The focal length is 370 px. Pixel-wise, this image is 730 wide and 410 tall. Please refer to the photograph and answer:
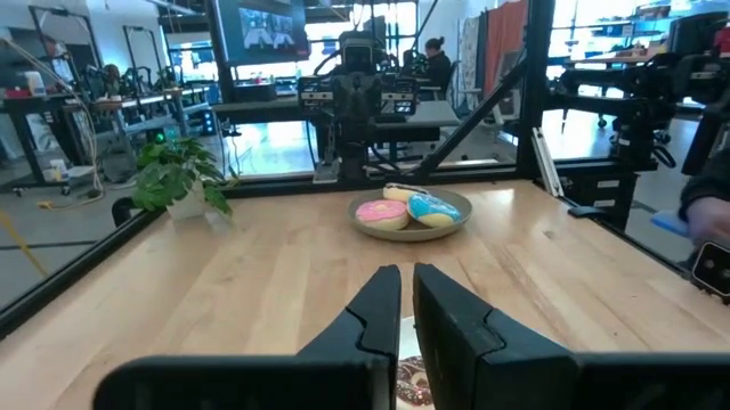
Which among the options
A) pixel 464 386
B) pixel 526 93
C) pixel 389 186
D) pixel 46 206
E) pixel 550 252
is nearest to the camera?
pixel 464 386

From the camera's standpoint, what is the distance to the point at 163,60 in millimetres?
4090

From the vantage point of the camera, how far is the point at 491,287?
416mm

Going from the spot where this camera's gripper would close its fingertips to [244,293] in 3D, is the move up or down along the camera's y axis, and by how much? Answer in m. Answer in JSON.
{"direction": "down", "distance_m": 0.081}

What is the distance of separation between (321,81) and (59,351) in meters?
0.463

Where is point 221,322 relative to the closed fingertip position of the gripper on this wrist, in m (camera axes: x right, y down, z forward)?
(-0.163, 0.101, 0.276)

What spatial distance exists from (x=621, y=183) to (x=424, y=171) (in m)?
0.434

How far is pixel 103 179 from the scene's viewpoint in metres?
3.912

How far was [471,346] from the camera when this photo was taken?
62 millimetres

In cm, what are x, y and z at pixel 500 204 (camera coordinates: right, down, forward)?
(23.6, -0.8, 65.8)

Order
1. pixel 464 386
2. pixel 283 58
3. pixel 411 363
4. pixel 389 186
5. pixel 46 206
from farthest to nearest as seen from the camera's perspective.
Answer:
pixel 46 206 > pixel 283 58 > pixel 389 186 > pixel 411 363 > pixel 464 386

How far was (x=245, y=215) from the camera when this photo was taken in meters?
0.674

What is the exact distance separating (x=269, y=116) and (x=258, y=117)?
0.134ft

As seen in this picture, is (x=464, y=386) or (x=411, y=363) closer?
(x=464, y=386)

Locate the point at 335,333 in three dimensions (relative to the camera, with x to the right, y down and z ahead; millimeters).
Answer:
(-6, 22, 66)

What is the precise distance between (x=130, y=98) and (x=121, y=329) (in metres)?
4.325

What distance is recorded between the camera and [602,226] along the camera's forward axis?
0.548 m

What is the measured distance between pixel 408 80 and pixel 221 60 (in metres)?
0.839

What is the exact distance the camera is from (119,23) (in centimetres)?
393.0

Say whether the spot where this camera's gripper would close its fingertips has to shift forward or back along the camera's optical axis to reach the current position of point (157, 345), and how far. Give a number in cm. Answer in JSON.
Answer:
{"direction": "forward", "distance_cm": 24.7}

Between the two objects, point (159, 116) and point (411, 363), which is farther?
point (159, 116)

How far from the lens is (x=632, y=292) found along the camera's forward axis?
39.1cm

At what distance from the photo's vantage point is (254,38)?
1269 mm

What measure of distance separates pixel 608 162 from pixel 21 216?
164.32 inches

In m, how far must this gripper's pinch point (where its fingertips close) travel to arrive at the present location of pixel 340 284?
0.344

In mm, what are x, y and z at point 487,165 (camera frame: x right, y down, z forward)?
(271, -97, 834)

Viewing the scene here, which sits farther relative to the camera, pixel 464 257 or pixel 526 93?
pixel 526 93
